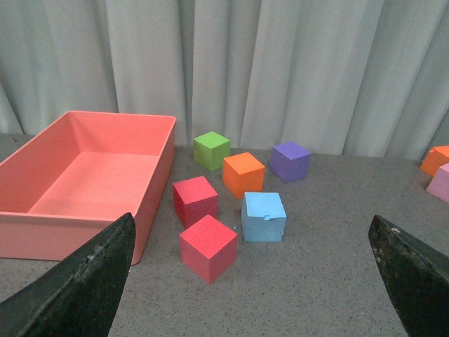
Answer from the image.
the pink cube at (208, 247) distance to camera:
37.1 cm
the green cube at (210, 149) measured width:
8.1 cm
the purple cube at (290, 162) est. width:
8.2 cm
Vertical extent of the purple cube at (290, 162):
6.3 cm
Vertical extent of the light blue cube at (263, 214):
6.0 cm
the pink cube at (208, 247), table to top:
6.1 cm
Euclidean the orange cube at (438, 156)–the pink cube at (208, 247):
59.8 cm
